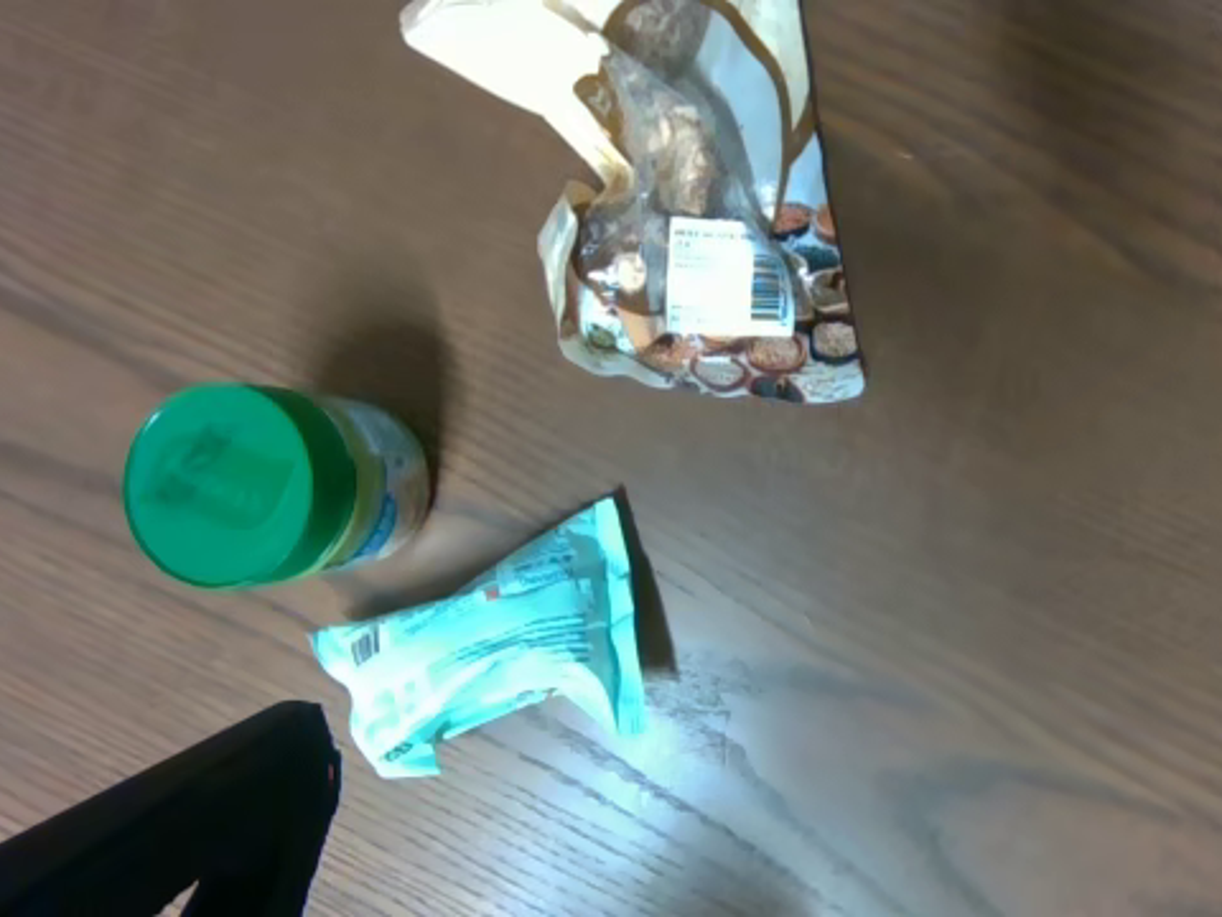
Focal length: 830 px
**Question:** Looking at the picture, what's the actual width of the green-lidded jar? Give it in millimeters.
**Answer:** Approximately 61mm.

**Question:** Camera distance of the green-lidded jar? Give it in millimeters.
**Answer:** The camera is 255mm from the green-lidded jar.

